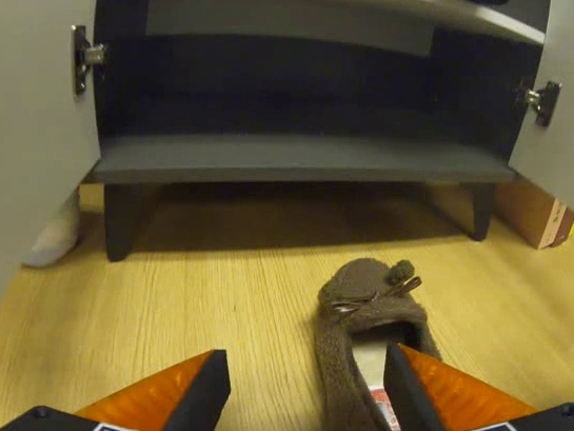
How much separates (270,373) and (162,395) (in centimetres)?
15.1

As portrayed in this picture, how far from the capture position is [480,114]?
1.300 feet

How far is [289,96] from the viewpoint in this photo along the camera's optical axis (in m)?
0.499

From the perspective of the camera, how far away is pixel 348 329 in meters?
0.213

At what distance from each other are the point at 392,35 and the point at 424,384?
56.8 cm

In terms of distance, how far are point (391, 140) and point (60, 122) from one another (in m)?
0.333

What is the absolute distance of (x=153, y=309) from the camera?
10.91 inches

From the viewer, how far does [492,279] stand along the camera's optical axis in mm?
350

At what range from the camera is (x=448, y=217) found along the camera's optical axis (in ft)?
1.519

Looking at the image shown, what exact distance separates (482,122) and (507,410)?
436mm

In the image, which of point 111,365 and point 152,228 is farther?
point 152,228

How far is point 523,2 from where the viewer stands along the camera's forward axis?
0.844 ft

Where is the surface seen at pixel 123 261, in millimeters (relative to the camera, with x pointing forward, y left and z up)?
(323, 172, -56)

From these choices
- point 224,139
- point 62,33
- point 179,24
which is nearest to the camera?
point 62,33

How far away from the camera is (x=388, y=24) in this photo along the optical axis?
458 mm

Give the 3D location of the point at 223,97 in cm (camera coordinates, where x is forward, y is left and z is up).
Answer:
(46.3, 9.5, 19.6)

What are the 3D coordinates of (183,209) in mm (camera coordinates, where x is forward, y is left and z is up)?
(415, 132, 9)

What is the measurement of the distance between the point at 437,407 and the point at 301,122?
361 millimetres

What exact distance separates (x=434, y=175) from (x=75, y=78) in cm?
33.2

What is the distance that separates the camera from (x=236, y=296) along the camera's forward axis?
30.3 cm

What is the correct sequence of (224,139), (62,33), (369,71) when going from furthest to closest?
(369,71), (224,139), (62,33)

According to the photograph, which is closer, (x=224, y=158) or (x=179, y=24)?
(x=224, y=158)

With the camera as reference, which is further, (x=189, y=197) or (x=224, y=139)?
(x=189, y=197)
